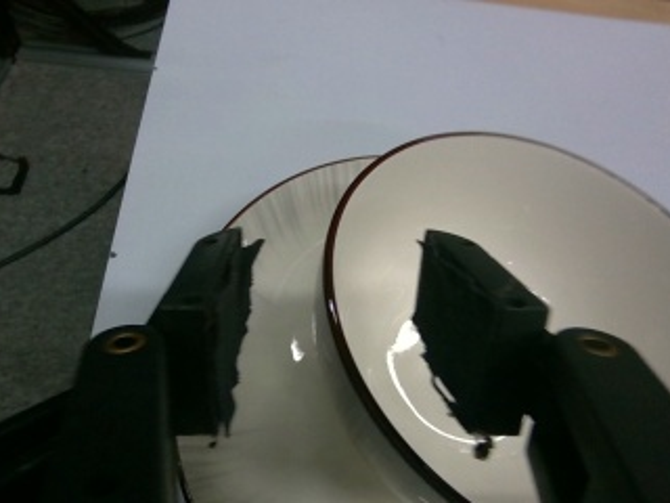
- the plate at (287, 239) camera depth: 17.7 cm
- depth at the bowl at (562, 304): 17.3 cm
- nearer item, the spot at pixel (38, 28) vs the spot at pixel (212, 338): The spot at pixel (212, 338)
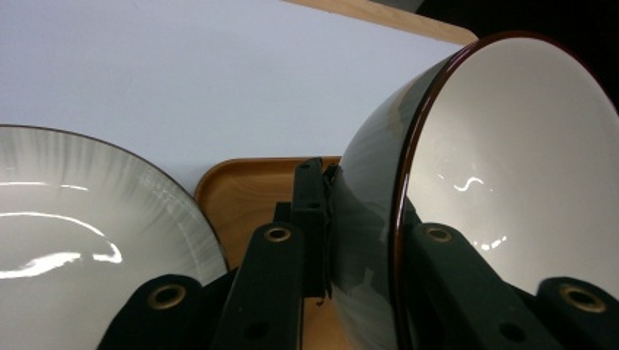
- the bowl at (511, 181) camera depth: 17.4 cm
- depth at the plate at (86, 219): 16.1 cm
